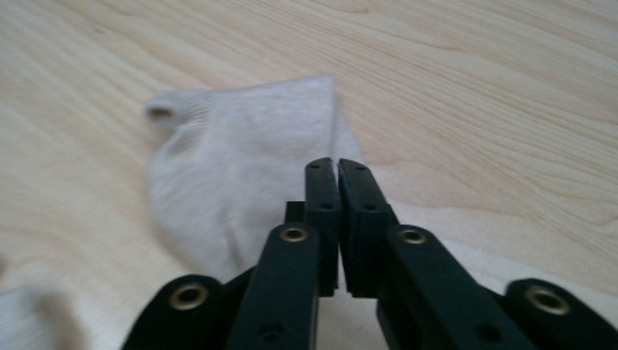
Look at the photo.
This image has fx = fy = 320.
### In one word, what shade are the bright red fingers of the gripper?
Black

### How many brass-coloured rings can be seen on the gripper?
Four rings

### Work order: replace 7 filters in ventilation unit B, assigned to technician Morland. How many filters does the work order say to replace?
The work order says to replace 7 filters.

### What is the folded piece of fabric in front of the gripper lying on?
The fabric is lying on a surface with a light wood grain.

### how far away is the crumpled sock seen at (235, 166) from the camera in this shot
~11.3 cm

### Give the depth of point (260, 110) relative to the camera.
~13.5 cm

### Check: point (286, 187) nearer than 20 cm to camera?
yes

